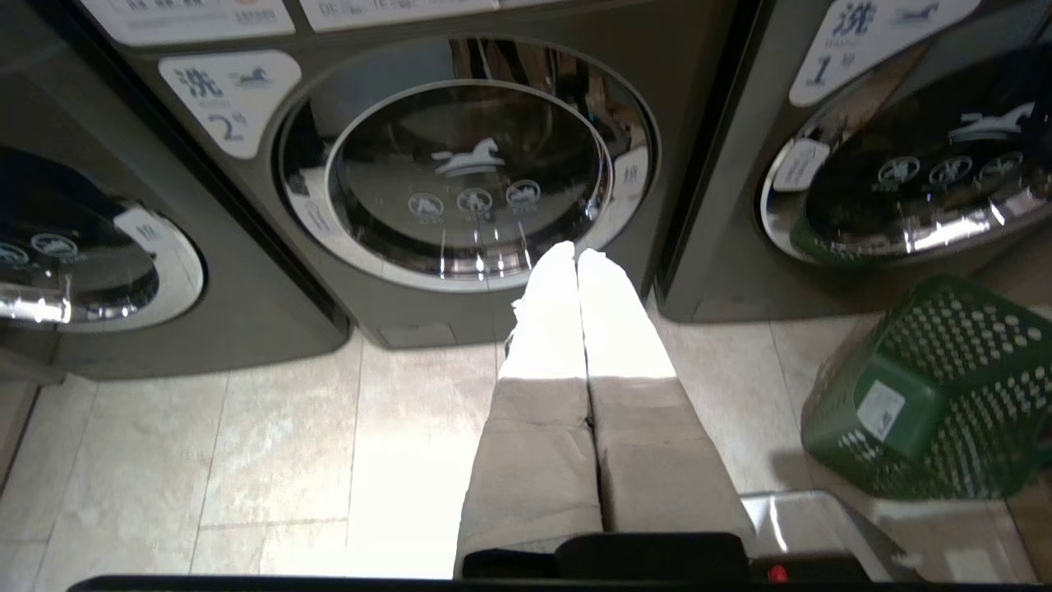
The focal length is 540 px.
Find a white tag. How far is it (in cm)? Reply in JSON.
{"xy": [232, 87], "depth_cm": 58.2}
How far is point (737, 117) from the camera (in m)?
0.723
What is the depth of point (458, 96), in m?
0.644
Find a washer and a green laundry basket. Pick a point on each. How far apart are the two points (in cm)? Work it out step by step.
Washer: at (874, 179), depth ≈ 80.4 cm
Green laundry basket: at (925, 413), depth ≈ 116.5 cm
Offset across the image ≈ 55.2 cm
Depth offset = 116.5 − 80.4 = 36.1 cm
Total distance = √(offset across the image² + depth offset²) = √(55.2² + 36.1²) = 66.0 cm
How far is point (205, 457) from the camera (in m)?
1.220
